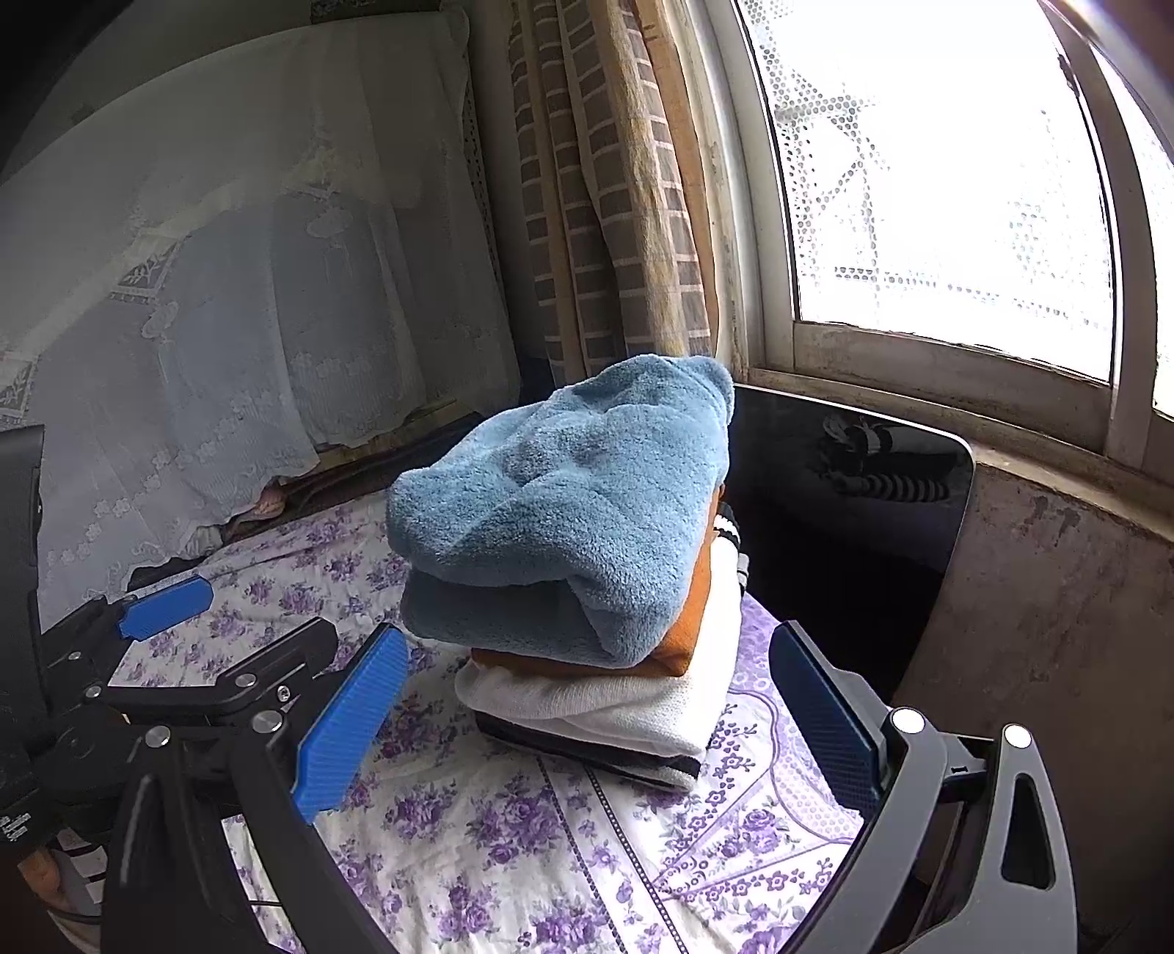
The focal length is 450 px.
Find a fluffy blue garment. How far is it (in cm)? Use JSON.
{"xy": [552, 538], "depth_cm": 18.2}
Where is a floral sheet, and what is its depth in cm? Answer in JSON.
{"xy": [467, 842], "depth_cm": 23.8}
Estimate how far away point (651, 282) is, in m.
0.421
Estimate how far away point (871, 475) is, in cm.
42.7
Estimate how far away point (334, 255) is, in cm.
63.4
